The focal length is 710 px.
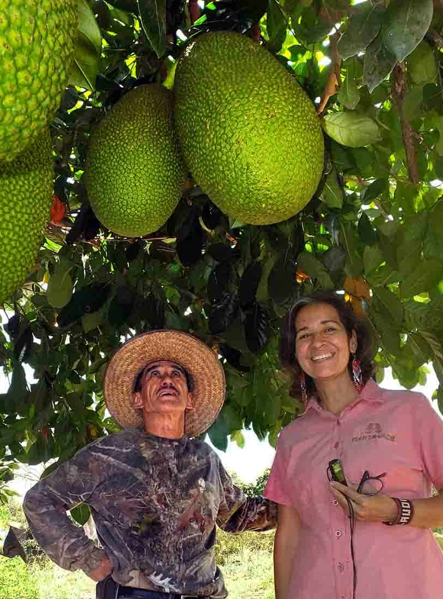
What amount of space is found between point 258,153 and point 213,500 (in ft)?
3.61

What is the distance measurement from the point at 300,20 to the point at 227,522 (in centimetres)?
135

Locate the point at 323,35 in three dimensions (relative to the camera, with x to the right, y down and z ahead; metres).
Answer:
(0.18, -0.46, 1.25)

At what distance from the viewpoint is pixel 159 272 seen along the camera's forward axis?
7.37 feet

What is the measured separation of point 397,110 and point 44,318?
5.01ft

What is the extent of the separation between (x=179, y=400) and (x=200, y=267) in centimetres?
39

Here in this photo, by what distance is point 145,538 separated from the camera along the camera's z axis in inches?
69.0

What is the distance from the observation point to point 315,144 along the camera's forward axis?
117 centimetres

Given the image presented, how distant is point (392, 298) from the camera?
153 cm

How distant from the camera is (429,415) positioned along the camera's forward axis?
1.57 meters

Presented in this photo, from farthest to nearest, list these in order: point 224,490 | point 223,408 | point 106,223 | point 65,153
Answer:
point 223,408 > point 224,490 > point 65,153 > point 106,223

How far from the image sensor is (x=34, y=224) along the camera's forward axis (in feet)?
3.31

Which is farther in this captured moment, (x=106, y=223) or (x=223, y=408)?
(x=223, y=408)

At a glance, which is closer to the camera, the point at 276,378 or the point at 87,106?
the point at 87,106

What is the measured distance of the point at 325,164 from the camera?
1.43 metres

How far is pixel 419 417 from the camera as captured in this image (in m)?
1.57

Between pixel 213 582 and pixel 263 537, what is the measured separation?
29.5 ft

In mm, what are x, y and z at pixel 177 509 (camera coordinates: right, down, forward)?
(-112, 531, 1802)

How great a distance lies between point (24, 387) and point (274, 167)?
4.91 ft

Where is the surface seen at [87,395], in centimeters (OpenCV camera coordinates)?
(-53, 38, 284)

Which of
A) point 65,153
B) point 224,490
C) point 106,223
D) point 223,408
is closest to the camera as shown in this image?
point 106,223

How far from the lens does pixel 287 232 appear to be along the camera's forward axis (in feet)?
5.07
